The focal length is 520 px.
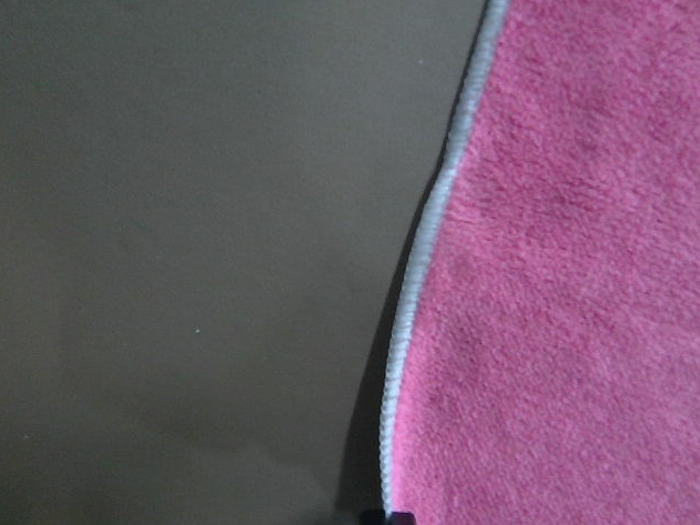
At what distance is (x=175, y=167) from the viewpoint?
0.162m

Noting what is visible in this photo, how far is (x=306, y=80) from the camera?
0.159m

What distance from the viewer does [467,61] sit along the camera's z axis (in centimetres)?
15.8

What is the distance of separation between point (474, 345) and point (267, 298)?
0.067 metres

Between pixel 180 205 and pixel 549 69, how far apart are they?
121 millimetres

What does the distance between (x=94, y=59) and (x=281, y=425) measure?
5.08 inches

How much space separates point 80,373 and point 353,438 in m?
0.091

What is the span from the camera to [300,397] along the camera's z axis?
0.549 ft

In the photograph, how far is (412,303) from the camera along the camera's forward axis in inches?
6.39

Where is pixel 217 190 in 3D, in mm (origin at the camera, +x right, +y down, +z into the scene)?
(-41, -23, 162)

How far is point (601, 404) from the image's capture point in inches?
6.43

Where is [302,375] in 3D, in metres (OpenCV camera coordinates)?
(-0.015, 0.037, 0.167)

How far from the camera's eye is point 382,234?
0.163m

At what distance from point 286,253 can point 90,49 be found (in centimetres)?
8.7

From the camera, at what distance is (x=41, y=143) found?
162 millimetres

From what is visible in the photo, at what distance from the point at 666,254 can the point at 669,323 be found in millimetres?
22

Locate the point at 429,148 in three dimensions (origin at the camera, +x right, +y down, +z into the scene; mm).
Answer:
(25, -35, 160)

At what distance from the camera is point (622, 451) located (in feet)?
0.540
